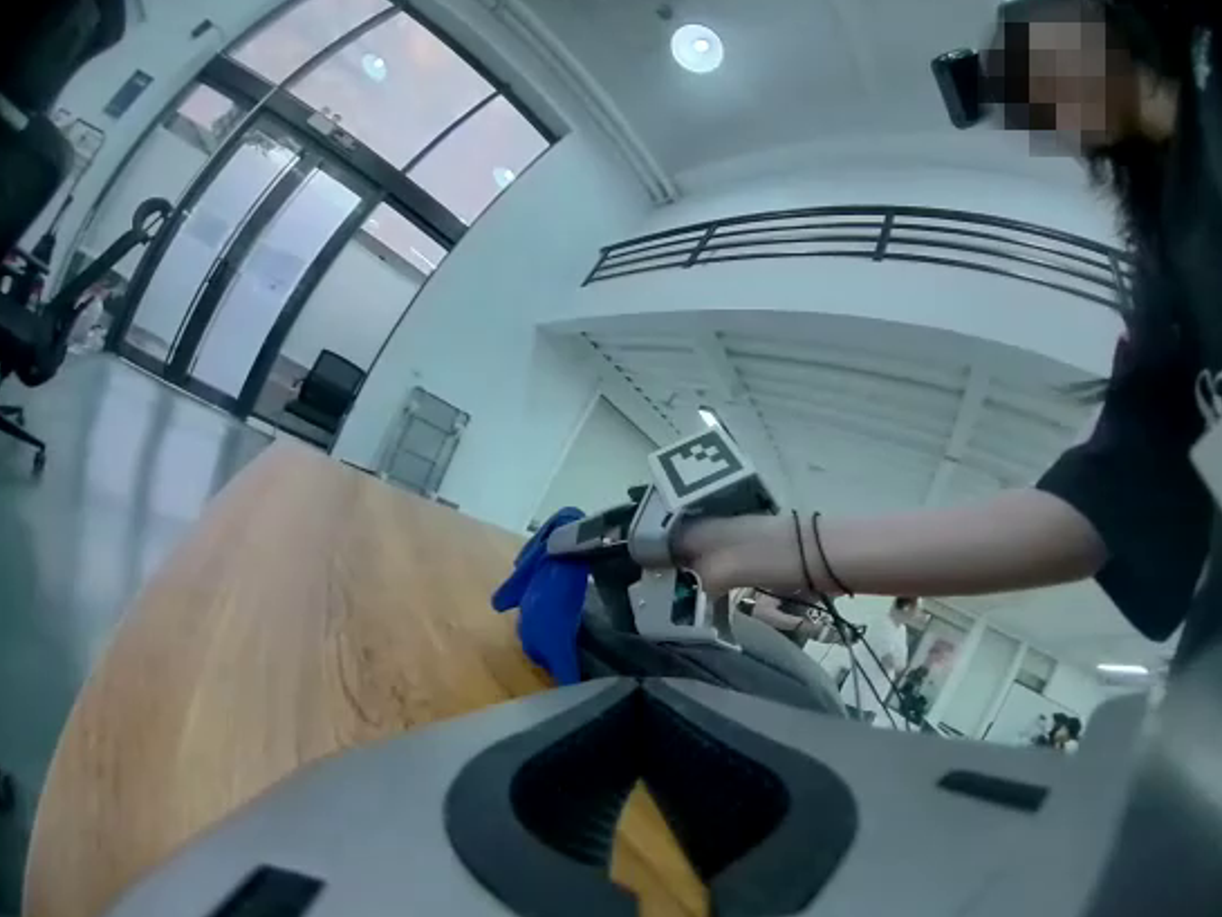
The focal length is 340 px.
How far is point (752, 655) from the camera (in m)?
0.314
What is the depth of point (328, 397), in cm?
237.5
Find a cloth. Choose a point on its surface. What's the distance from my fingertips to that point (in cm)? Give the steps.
Where the fingertips would meet: pixel (657, 664), depth ≈ 11.0 cm
Cloth: pixel (545, 590), depth ≈ 31.5 cm
Ahead = object depth - fingertip depth = 31.5 - 11.0 = 20.5 cm
Right of the fingertips ≈ -9.3 cm
Down from the fingertips ≈ 2.6 cm
Straight-line distance = √(ahead² + right² + down²) = √(20.5² + (-9.3)² + 2.6²) = 22.7 cm
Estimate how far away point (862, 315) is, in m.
1.398
